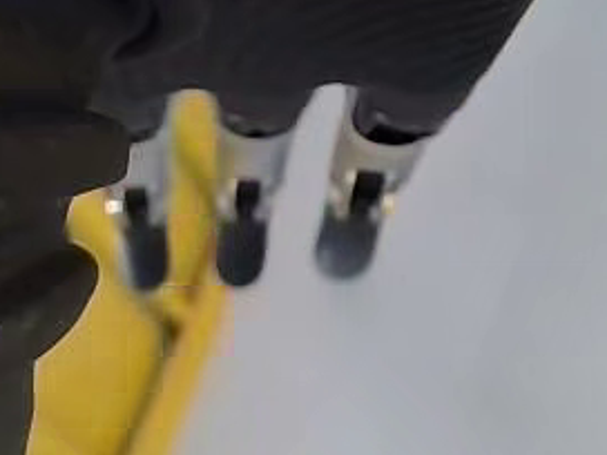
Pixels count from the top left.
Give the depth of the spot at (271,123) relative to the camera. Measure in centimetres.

12.6

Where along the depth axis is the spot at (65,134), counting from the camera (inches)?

2.6

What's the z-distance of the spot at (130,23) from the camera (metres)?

0.069

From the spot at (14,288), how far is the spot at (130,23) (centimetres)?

2.9

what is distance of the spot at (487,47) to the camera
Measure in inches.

4.0

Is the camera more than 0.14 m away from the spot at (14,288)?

no

